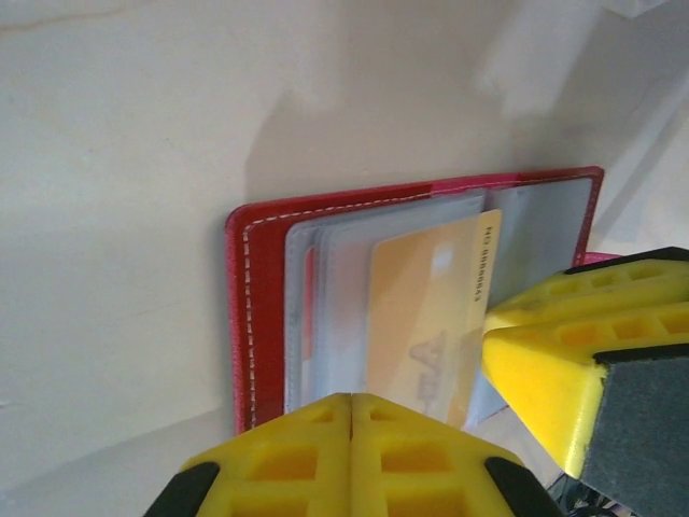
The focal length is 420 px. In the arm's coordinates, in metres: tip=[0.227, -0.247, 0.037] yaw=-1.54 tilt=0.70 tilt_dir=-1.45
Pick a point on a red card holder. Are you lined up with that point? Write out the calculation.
Red card holder: pixel (256, 226)
Going straight down, the gripper lands at: (316, 385)
Gap right in the image ≈ -0.010 m
Gap up in the image ≈ 0.042 m
Image right, in the arm's axes = (cos(yaw), sin(yaw)) = (cos(-1.54), sin(-1.54)) = (0.031, -1.000)
Image up, in the arm's axes = (-sin(yaw), cos(yaw)) = (1.000, 0.031)
Move = gap right × image right + gap up × image up = -0.010 × (0.031, -1.000) + 0.042 × (1.000, 0.031) = (0.042, 0.011) m
Target = tip + move = (0.227, -0.247) + (0.042, 0.011) = (0.269, -0.236) m
Length of the move = √(0.042² + 0.011²) = 0.043 m
Lined up (within 0.02 m)? 0.043 ≥ 0.02, so no
